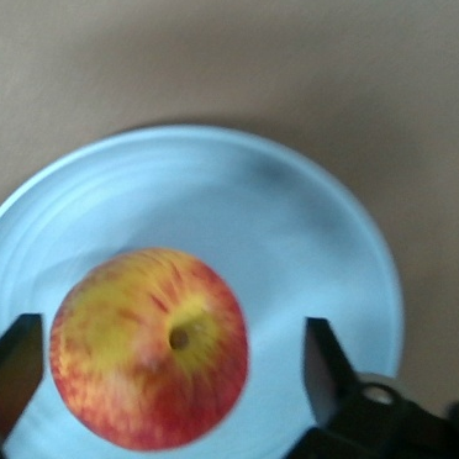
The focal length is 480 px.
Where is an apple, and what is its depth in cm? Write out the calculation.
Position in the image: (149, 349)
Edge pixels: (80, 421), (221, 280)
Span in pixels = sqrt((221 - 80)**2 + (421 - 280)**2) = 199 px
Physical span ~ 5.5 cm
Depth = focal length * physical span / span in pixels = 480 * 5.5 / 199 = 13.3 cm
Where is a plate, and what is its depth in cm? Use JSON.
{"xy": [214, 186], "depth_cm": 21.5}
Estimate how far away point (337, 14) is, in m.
0.22
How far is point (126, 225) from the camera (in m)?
0.22
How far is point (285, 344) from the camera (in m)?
0.24
